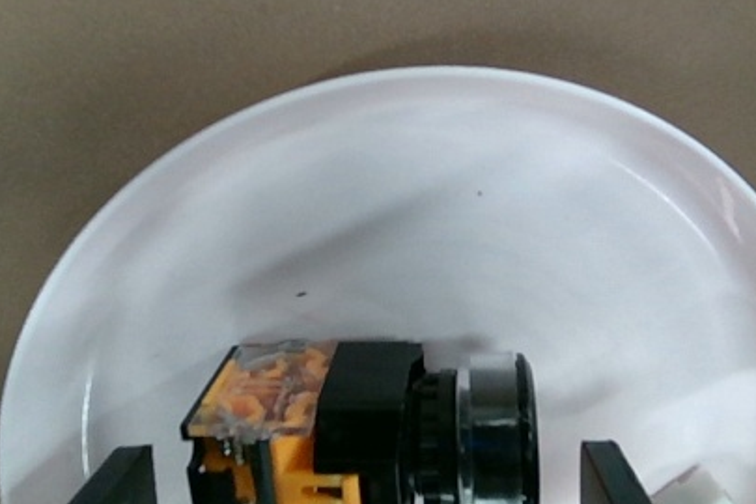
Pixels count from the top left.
Input: Along the hand's own axes, what displacement gets it to the orange switch at (353, 445)? Roughly is fine.
Output: left by 0 cm, up by 2 cm and back by 3 cm
